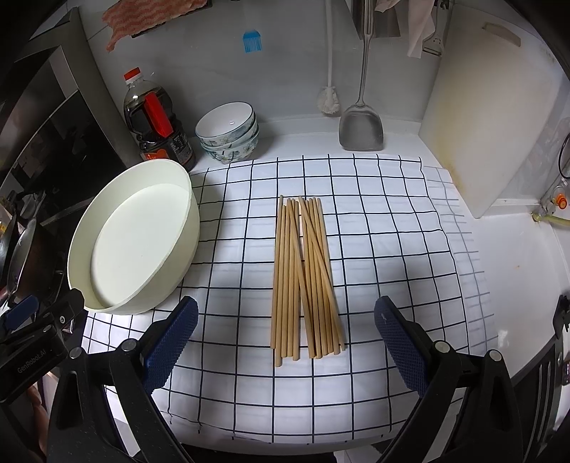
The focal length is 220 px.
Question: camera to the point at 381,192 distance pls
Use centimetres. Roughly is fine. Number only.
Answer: 35

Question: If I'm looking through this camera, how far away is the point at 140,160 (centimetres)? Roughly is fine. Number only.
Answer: 44

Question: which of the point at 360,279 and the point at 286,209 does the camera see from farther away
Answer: point at 286,209

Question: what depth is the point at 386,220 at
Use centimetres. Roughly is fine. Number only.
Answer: 32

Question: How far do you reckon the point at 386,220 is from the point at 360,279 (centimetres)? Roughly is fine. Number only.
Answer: 11

